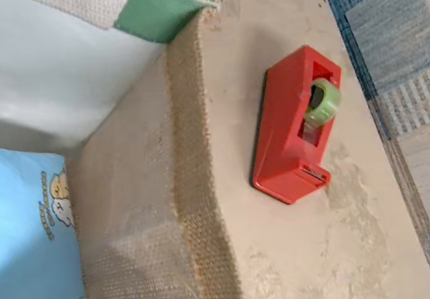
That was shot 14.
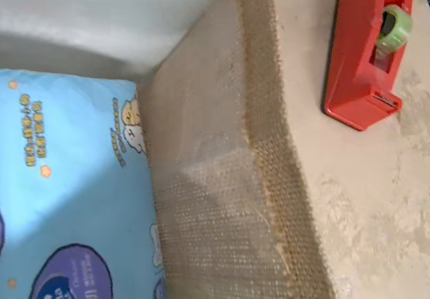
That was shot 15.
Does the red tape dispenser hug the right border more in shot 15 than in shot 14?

Yes

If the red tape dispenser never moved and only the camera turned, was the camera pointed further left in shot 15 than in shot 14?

Yes

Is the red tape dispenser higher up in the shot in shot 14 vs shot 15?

No

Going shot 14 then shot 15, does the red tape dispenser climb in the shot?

Yes

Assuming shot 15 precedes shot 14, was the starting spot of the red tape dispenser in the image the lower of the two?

No

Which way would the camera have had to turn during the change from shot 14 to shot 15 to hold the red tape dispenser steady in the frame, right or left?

Right

